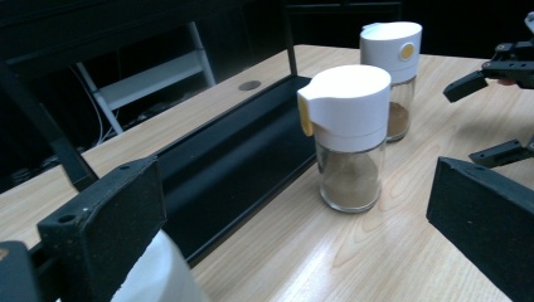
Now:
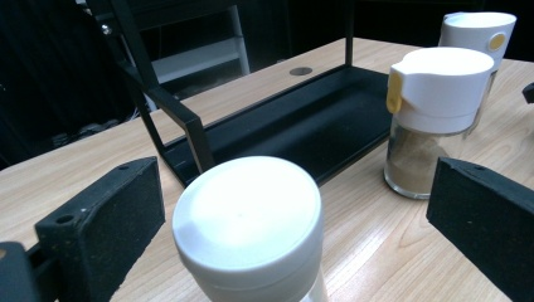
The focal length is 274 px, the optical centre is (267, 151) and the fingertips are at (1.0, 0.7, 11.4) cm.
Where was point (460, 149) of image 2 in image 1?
[381, 160]
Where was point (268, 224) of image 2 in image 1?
out of view
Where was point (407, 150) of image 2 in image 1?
[332, 168]
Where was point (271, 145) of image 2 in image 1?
[216, 169]
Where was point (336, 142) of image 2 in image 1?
[277, 161]
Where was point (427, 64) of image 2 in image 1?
[330, 87]
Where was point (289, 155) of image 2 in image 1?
[231, 179]
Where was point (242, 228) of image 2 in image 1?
out of view
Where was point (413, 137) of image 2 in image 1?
[335, 156]
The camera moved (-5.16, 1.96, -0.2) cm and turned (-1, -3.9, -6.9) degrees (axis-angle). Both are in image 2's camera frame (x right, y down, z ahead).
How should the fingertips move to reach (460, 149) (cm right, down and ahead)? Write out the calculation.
Match in image 1: (381, 160)
Lens distortion: small
Corrected for the turn = (381, 160) rotated by (1, 3.9, 6.9) degrees = (402, 171)
Parallax in x = 402 - 460 = -58 px
Pixels from centre = 402 - 267 = 135 px
Depth = (focal length * move right - pixels from centre * move ahead) / parallax = (274 * (-5.16) - 135 * (-0.2)) / (-58) = (-1413.84 - (-27)) / (-58) = -1386.84 / (-58) = 23.9 cm
Right of the camera = (x - centre x) * depth / focal length = (460 - 267) * 23.9 / 274 = 16.8 cm
Down from the camera = (y - centre y) * depth / focal length = (149 - 151) * 23.9 / 274 = -0.2 cm
From the fingertips = (right, down, depth) - fingertips = (16.8, -0.2, 23.9) - (1.0, 0.7, 11.4) = (15.8, -0.9, 12.5) cm
Between the fingers? no
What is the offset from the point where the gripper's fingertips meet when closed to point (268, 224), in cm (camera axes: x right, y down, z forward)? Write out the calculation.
Match in image 1: out of view, so can't triangulate
Estimated depth: about 9.4 cm
Right of the camera = (x - centre x) * depth / focal length = (268 - 267) * 9.4 / 274 = 0.0 cm
Down from the camera = (y - centre y) * depth / focal length = (224 - 151) * 9.4 / 274 = 2.5 cm
From the fingertips = (right, down, depth) - fingertips = (0.0, 2.5, 9.4) - (1.0, 0.7, 11.4) = (-1.0, 1.8, -2.0) cm
Between the fingers? maybe
